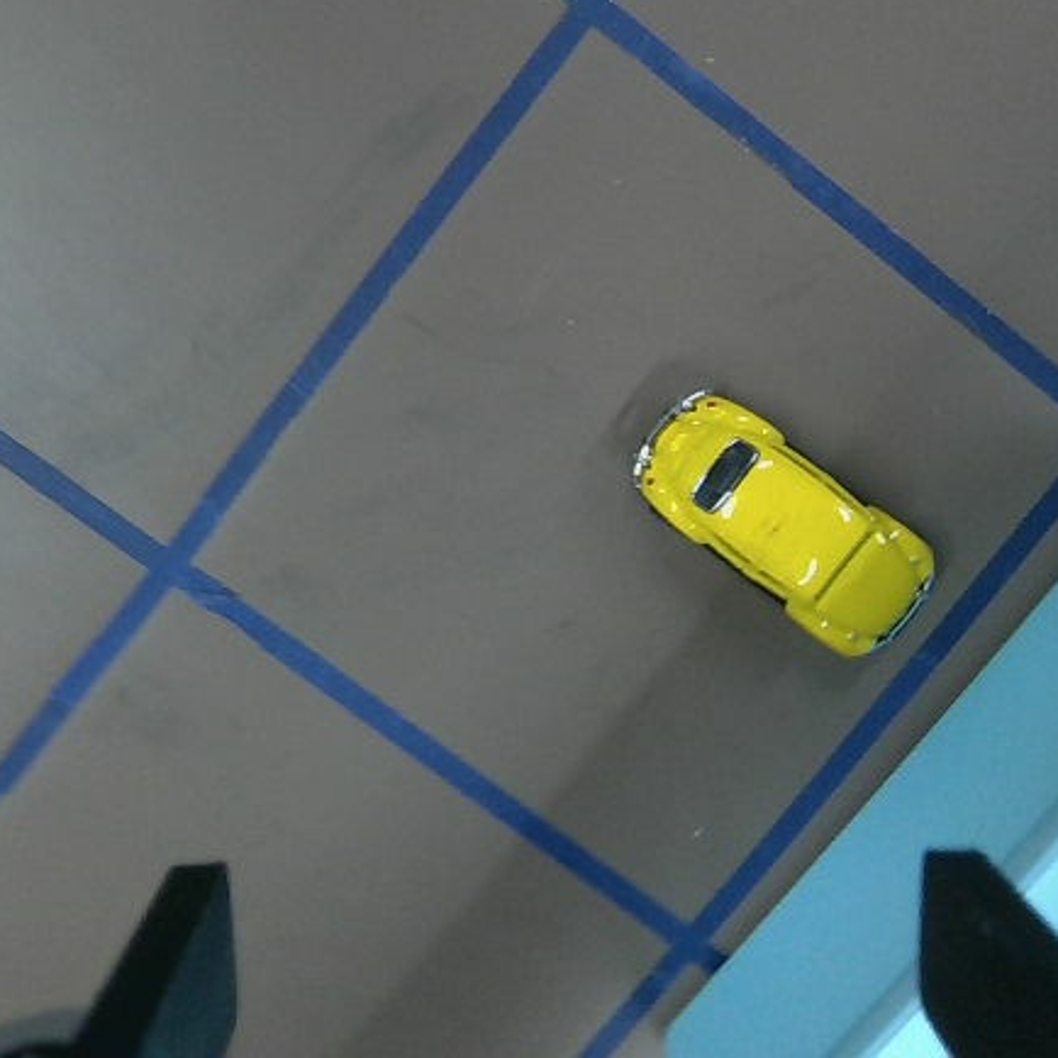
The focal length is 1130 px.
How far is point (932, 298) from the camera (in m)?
0.394
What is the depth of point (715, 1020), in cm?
39.5
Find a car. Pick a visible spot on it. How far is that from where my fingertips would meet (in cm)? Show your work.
Where the fingertips would meet: at (568, 881), depth ≈ 16.0 cm
Car: at (715, 471), depth ≈ 37.4 cm
Forward = object depth - fingertip depth = 37.4 - 16.0 = 21.4 cm
Right of the fingertips ≈ 6.4 cm
Down from the fingertips ≈ -5.8 cm
Distance = √(forward² + right² + down²) = √(21.4² + 6.4² + (-5.8)²) = 23.1 cm
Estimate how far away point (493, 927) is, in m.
0.421
